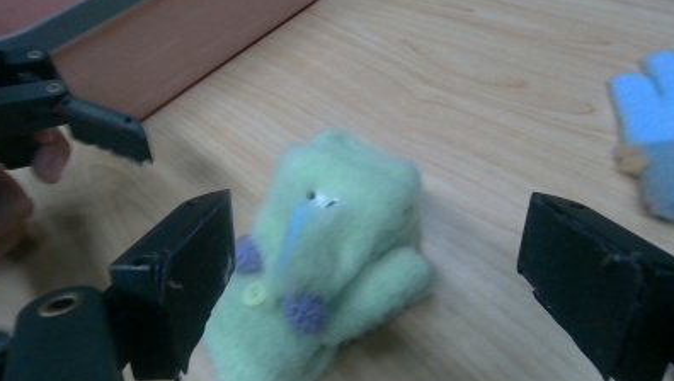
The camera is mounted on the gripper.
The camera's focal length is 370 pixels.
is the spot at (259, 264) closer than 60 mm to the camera No
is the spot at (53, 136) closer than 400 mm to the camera Yes
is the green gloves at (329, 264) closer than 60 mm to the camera No
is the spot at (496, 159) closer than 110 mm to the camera No
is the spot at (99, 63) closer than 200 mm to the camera No
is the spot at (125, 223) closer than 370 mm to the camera Yes
